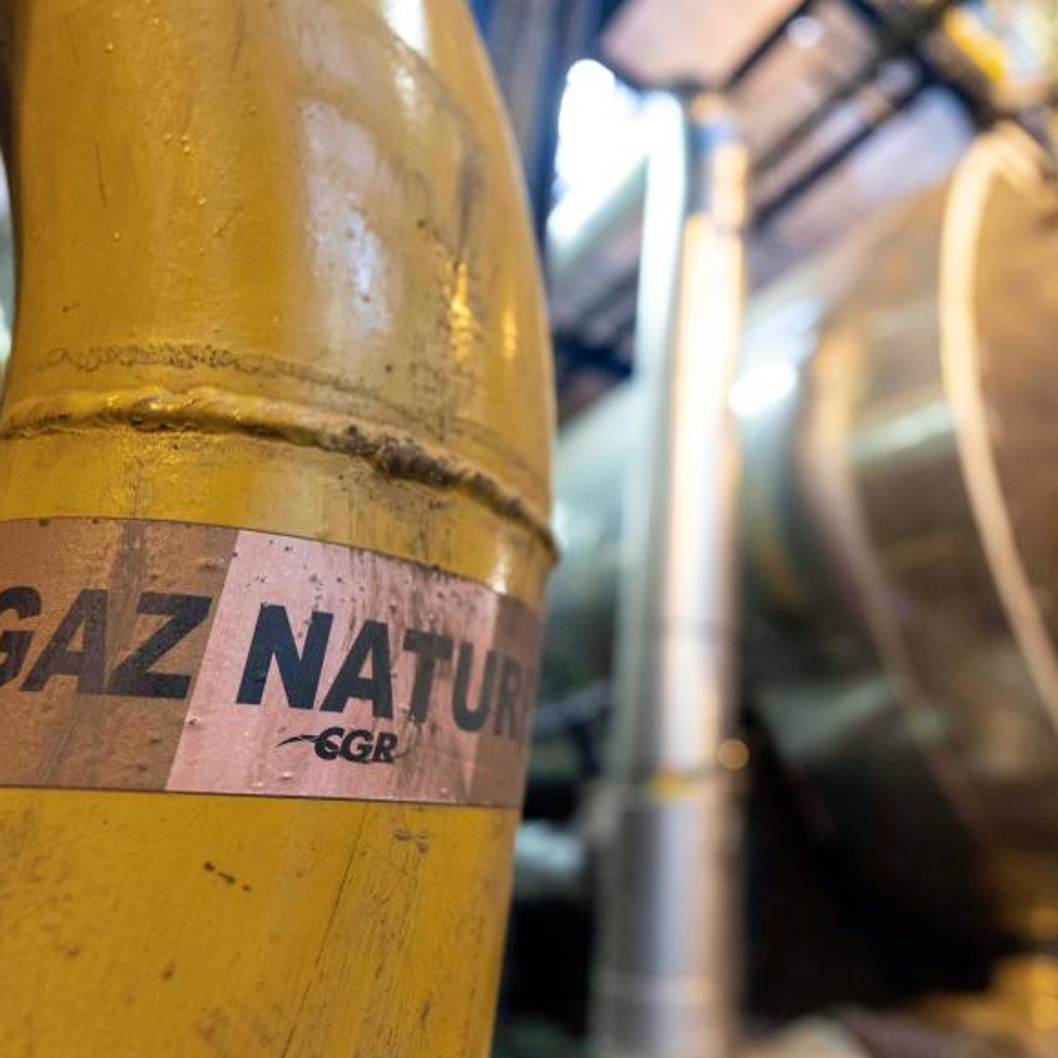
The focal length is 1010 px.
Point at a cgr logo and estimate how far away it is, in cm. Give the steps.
Position in the image: (351, 745)
Edge pixels: (276, 743), (407, 752)
Size in pixels = sqrt((407 - 276)^2 + (752 - 743)^2) = 131 px
True size: about 3.7 cm
Depth = focal length * true size / size in pixels = 1010 * 3.7 / 131 = 28.5 cm
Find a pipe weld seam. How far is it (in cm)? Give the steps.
Position in the image: (265, 425)
Edge pixels: (13, 404), (544, 518)
Size in pixels = sqrt((544 - 13)^2 + (518 - 404)^2) = 543 px
True size: about 15.5 cm
Depth = focal length * true size / size in pixels = 1010 * 15.5 / 543 = 28.8 cm
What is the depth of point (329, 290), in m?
0.303
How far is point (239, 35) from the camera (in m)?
0.314
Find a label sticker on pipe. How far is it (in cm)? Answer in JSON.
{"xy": [205, 668], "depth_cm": 26.8}
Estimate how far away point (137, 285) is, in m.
0.295
